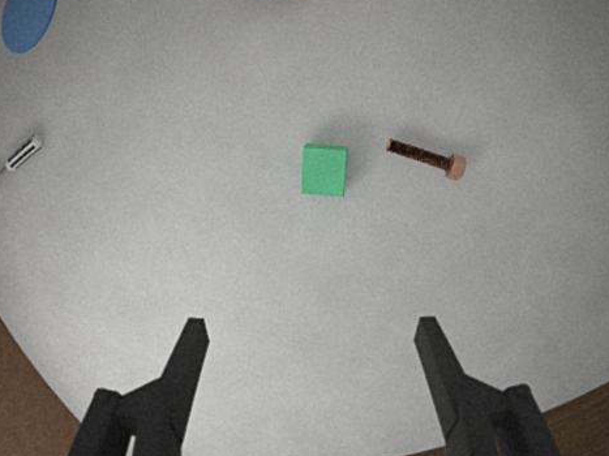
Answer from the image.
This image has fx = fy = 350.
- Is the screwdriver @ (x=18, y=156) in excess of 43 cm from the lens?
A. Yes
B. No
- B
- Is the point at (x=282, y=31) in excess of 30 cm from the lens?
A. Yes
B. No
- B
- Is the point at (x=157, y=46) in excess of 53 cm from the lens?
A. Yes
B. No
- B
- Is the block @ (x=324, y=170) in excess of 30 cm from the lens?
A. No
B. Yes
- A
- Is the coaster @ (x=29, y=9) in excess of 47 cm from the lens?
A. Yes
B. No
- B
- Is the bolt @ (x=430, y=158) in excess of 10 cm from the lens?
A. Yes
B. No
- A
